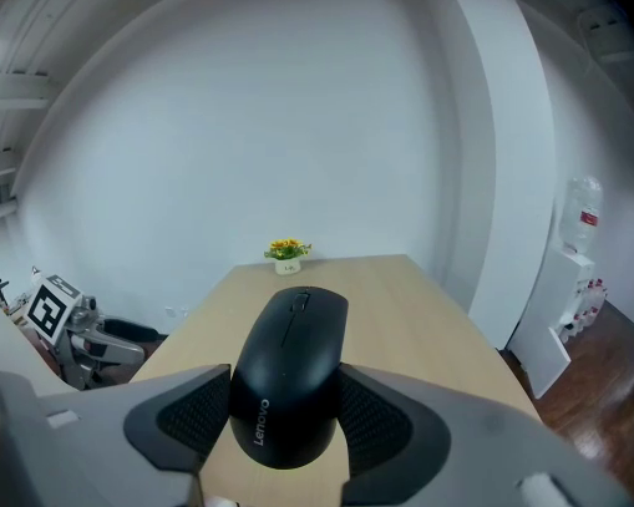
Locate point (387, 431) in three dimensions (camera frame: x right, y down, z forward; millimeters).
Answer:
(33, 72, 57)

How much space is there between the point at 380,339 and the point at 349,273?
0.404 m

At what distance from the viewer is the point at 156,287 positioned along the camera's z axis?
1093 millimetres

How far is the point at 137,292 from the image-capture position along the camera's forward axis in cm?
110.9

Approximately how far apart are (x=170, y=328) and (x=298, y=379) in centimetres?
177.4

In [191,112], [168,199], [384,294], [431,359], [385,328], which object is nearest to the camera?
[431,359]

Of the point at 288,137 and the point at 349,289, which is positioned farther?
the point at 288,137

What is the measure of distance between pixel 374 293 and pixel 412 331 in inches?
8.70

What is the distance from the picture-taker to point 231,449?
0.207 metres

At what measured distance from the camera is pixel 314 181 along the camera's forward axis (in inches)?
35.49

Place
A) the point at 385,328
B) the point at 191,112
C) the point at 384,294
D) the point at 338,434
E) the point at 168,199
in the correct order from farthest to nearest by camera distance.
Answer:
the point at 168,199 → the point at 191,112 → the point at 384,294 → the point at 385,328 → the point at 338,434

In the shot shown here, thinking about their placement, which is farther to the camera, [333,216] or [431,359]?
[333,216]

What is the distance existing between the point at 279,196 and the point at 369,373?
36.50 inches

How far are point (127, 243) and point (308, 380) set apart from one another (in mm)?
1628

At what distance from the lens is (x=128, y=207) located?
889mm

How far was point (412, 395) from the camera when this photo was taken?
64 millimetres

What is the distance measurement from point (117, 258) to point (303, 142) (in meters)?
1.597

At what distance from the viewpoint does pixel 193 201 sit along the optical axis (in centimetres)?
91.0

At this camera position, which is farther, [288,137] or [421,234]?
[421,234]

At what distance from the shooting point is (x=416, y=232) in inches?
38.75

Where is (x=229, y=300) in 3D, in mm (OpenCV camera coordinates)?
(-352, 189, 692)

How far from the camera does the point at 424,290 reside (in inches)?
26.36

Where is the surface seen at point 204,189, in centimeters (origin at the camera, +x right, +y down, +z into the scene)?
(-59.1, -36.0, 89.3)
